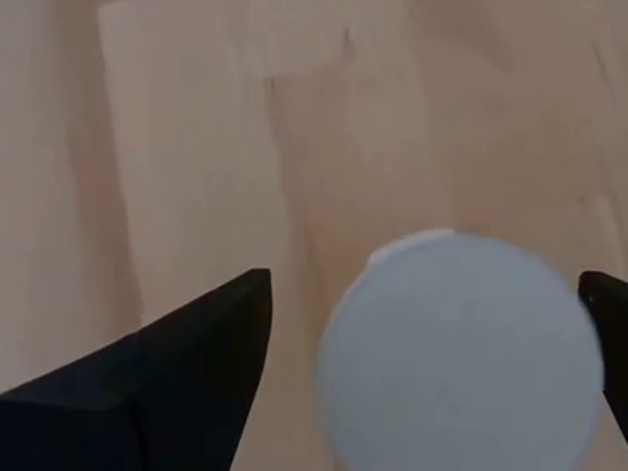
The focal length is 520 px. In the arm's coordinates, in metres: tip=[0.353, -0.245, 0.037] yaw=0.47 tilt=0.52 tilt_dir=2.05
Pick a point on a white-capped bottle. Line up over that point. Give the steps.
White-capped bottle: at (460, 358)
Where the gripper would land: (435, 300)
Offset right in the picture ≈ 0.001 m
Offset up in the picture ≈ -0.009 m
Picture right, in the arm's axes = (cos(yaw), sin(yaw)) = (cos(0.47), sin(0.47)) = (0.892, 0.453)
Picture up, in the arm's axes = (-sin(yaw), cos(yaw)) = (-0.453, 0.892)
Move = offset right × picture right + offset up × picture up = 0.001 × (0.892, 0.453) + (-0.009) × (-0.453, 0.892) = (0.005, -0.008) m
New position = tip + move = (0.353, -0.245) + (0.005, -0.008) = (0.358, -0.253) m
Length of the move = √(0.005² + (-0.008)²) = 0.009 m
Lined up before moving (within 0.02 m)? 0.009 < 0.02, so yes
